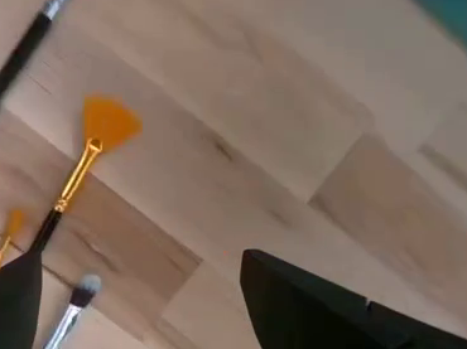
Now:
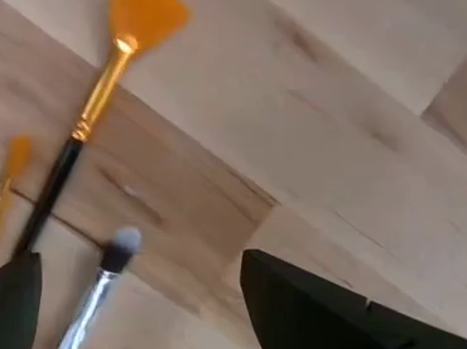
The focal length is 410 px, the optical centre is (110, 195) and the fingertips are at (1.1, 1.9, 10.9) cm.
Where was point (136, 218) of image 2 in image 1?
[98, 268]
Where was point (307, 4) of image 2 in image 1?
[225, 122]
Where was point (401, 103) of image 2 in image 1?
[293, 193]
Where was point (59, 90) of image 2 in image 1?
[47, 175]
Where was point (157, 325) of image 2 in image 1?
[111, 348]
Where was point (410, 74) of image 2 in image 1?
[299, 173]
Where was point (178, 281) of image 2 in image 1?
[128, 315]
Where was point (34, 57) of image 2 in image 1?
[32, 152]
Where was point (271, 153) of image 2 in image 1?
[199, 225]
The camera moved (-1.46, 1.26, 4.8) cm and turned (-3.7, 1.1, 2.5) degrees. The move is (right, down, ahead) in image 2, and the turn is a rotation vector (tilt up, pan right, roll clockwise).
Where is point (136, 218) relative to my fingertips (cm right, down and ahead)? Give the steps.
In image 1: (98, 268)
Lens distortion: small
Corrected for the turn = (98, 268) rotated by (3.7, -1.1, -2.5) degrees = (93, 242)
Shift in x = 93 − 136 = -43 px
Pixels from centre = 93 − 110 = -17 px
Depth = (focal length × move right − pixels from centre × move ahead) / shift = (410 × (-1.46) − (-17) × 4.8) / (-43) = (-598.6 − (-81.6)) / (-43) = -517 / (-43) = 12.0 cm
Right of the camera = (x − centre x) × depth / focal length = (136 − 110) × 12.0 / 410 = 0.8 cm
Down from the camera = (y − centre y) × depth / focal length = (218 − 195) × 12.0 / 410 = 0.7 cm
From the fingertips = (right, down, depth) − fingertips = (0.8, 0.7, 12.0) − (1.1, 1.9, 10.9) = (-0.3, -1.2, 1.1) cm
Between the fingers? maybe
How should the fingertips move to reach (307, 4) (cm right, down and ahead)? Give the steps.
In image 1: (225, 122)
Lens distortion: small
Corrected for the turn = (225, 122) rotated by (3.7, -1.1, -2.5) degrees = (214, 90)
Shift in x = 214 − 307 = -93 px
Pixels from centre = 214 − 110 = 104 px
Depth = (focal length × move right − pixels from centre × move ahead) / shift = (410 × (-1.46) − 104 × 4.8) / (-93) = (-598.6 − 499.2) / (-93) = -1097.8 / (-93) = 11.8 cm
Right of the camera = (x − centre x) × depth / focal length = (307 − 110) × 11.8 / 410 = 5.7 cm
Down from the camera = (y − centre y) × depth / focal length = (4 − 195) × 11.8 / 410 = -5.5 cm
From the fingertips = (right, down, depth) − fingertips = (5.7, -5.5, 11.8) − (1.1, 1.9, 10.9) = (4.6, -7.4, 0.9) cm
Between the fingers? no
